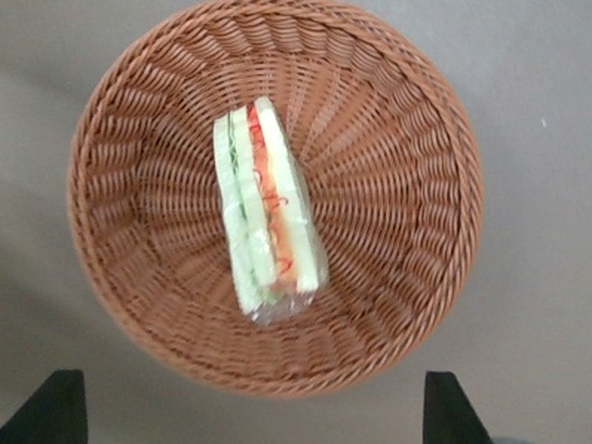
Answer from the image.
How far does the hand need to go straight ahead to be even with the basket at (417, 276)? In cm, please. 26.3
hmm, the basket at (417, 276)... left of my hand or right? right
Can you confirm the jaws are lined up with the sandwich at (266, 210) to within 3 cm? Yes
Determine if the end effector, advanced 13 cm along its pointing direction, would still be short of the sandwich at (266, 210). Yes
